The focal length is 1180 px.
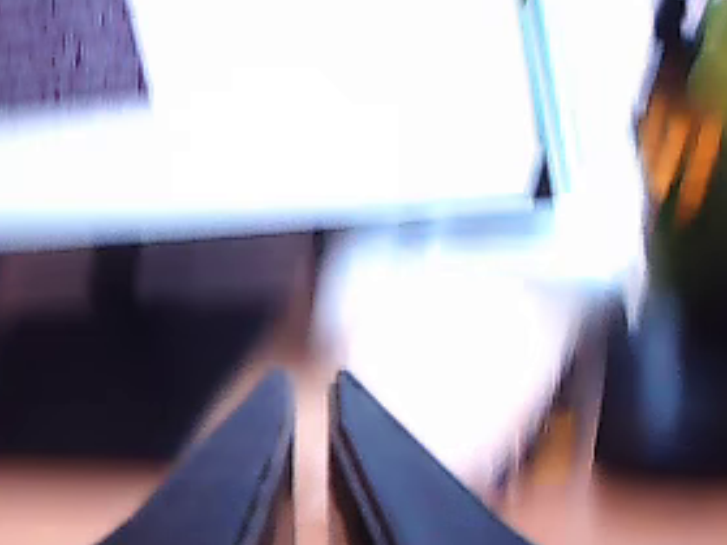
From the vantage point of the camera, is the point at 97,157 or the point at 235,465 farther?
the point at 97,157

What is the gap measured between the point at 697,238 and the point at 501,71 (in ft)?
0.451

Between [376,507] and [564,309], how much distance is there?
415mm

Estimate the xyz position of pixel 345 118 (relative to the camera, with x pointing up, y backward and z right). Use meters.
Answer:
(0.060, -0.458, -0.007)

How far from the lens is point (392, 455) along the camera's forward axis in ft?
0.360

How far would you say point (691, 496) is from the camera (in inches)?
18.32

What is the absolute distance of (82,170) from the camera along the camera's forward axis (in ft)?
1.655

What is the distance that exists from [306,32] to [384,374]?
0.160m

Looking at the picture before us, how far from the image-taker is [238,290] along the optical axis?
66.2 cm

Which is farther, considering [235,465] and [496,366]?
[496,366]

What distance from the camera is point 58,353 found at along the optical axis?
0.643 m

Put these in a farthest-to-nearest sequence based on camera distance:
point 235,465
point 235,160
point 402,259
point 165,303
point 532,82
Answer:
point 165,303 > point 402,259 > point 235,160 > point 532,82 > point 235,465

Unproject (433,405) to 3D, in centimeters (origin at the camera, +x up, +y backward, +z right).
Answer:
(-5.5, -50.6, 2.9)

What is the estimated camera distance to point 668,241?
0.526 m

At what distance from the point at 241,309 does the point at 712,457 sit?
0.894 feet

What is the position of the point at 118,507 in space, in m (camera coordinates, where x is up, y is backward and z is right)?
(-0.103, -0.531, -0.108)

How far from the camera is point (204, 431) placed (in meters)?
0.556

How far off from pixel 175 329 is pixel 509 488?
0.742 ft

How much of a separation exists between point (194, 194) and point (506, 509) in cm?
17.8

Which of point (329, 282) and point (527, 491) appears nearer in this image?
point (527, 491)

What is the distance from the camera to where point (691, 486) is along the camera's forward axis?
468mm

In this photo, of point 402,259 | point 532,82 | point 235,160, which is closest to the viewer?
point 532,82

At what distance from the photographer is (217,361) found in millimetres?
606
